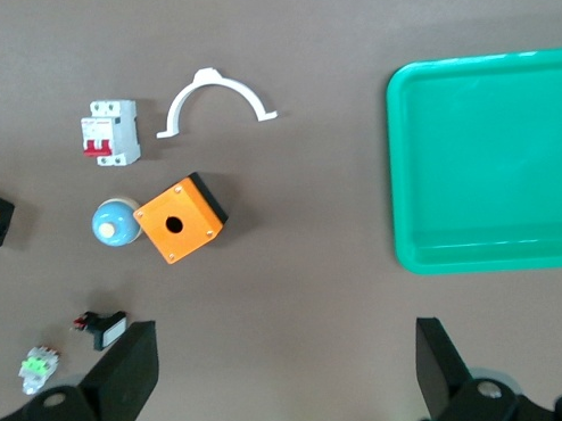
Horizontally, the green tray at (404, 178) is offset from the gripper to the right.
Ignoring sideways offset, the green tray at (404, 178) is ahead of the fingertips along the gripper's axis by 0.37m.
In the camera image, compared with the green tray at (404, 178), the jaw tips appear lower.
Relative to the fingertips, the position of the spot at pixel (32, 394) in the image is lower.
